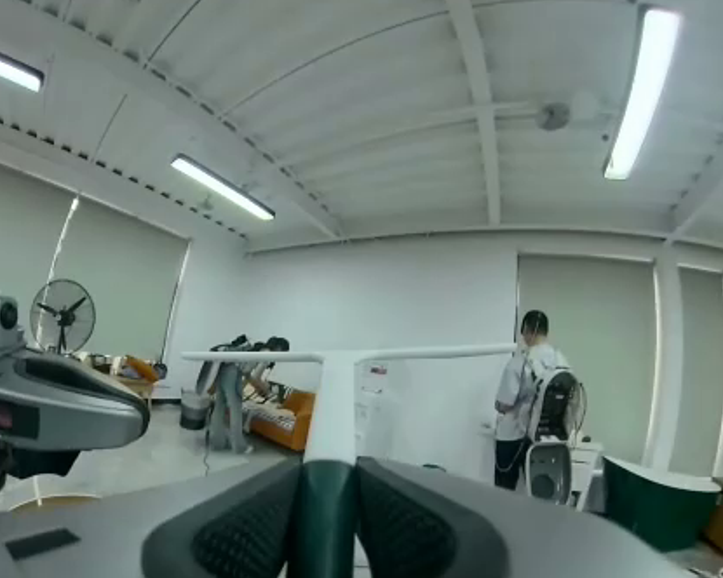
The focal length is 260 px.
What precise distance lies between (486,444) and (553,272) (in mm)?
1765

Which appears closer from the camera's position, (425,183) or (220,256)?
(425,183)

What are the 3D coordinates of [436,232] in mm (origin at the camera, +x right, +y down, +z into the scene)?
(855, -656, 2996)

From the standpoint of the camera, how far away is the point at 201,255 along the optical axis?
3653mm

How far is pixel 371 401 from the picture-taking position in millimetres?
2321

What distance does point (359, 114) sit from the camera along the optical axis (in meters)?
1.769

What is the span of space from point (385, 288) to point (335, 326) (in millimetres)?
780

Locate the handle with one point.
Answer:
(321, 563)

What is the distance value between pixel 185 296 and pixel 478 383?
157.91 inches

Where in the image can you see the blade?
[368,356]

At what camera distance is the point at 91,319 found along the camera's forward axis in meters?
1.799

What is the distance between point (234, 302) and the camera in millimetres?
4112

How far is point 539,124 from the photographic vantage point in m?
1.216

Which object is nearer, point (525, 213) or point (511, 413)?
point (511, 413)

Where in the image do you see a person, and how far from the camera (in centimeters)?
(528, 383), 141.3 centimeters

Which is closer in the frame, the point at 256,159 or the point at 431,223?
the point at 256,159

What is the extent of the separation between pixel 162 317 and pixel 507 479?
439.5cm

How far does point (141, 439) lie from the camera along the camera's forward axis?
1.718 metres

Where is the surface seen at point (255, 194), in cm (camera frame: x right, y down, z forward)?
(-122.3, -115.1, 291.6)

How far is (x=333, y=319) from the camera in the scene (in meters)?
3.247
